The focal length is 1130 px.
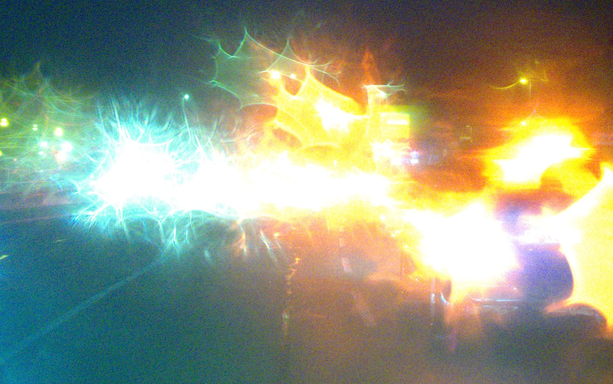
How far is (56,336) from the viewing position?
1029cm

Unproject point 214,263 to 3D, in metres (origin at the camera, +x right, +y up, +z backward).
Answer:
(-1.49, -1.16, -18.40)

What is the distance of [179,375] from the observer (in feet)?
27.6

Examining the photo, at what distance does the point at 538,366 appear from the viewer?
9035 millimetres

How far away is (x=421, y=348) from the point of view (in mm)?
9566

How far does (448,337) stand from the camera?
923 cm

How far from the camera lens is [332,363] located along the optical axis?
9.04m

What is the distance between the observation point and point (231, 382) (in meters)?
8.13

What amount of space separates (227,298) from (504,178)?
5039mm

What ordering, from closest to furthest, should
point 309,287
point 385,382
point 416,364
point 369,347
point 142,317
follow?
point 385,382, point 416,364, point 369,347, point 142,317, point 309,287

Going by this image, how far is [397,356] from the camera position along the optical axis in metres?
9.61

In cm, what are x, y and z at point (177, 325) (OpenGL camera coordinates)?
(-128, -131, -1123)

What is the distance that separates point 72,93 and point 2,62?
151 inches

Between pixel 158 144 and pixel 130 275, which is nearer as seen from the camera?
pixel 130 275

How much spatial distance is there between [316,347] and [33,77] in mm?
51225

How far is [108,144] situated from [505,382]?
49.9 meters

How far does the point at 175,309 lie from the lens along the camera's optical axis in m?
12.2

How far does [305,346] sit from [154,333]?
1.53 metres

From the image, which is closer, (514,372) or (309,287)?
(514,372)

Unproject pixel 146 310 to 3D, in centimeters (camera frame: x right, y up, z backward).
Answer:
(-173, -127, -1227)

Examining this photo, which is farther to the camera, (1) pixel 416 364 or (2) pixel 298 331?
(2) pixel 298 331

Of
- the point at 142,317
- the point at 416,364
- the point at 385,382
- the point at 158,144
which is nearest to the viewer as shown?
the point at 385,382

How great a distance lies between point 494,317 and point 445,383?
1066 mm
